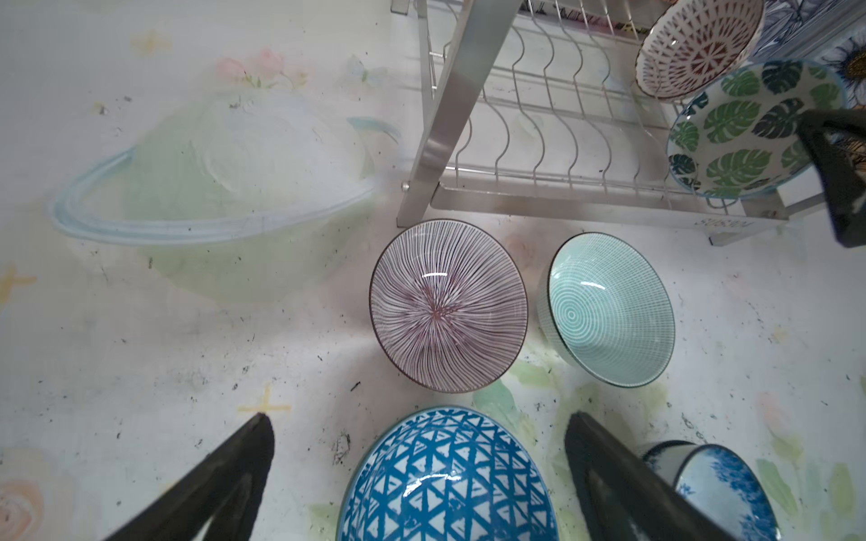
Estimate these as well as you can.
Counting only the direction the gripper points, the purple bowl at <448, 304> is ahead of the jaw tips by 15.1 cm.
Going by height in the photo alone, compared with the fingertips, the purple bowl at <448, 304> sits higher.
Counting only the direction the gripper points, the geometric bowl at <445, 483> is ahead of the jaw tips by 6.1 cm.
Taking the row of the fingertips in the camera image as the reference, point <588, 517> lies below it.
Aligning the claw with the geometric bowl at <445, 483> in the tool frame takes 1.8 cm to the right and 13.3 cm down.
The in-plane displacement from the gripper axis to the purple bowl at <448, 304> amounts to 2.4 cm to the right and 5.7 cm down.
